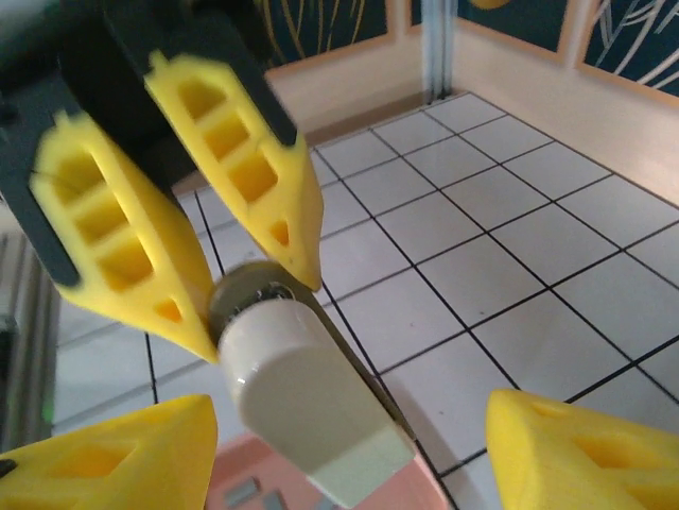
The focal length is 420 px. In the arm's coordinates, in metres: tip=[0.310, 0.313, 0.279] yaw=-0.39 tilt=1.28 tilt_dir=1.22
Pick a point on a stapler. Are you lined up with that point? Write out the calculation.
Stapler: pixel (307, 409)
Where the gripper would land if it went straight down: (348, 414)
Error right in the picture ≈ -0.007 m
Error up in the picture ≈ -0.005 m
Picture right, in the arm's axes = (cos(yaw), sin(yaw)) = (cos(-0.39), sin(-0.39)) = (0.925, -0.380)
Picture up, in the arm's axes = (-sin(yaw), cos(yaw)) = (0.380, 0.925)
Move = error right * picture right + error up * picture up = -0.007 * (0.925, -0.380) + (-0.005) * (0.380, 0.925) = (-0.008, -0.002) m
Goal = tip + move = (0.310, 0.313) + (-0.008, -0.002) = (0.302, 0.311) m
Distance to move = sqrt((-0.008)^2 + (-0.002)^2) = 0.008 m
Lined up (within 0.02 m)? 0.008 < 0.02, so yes
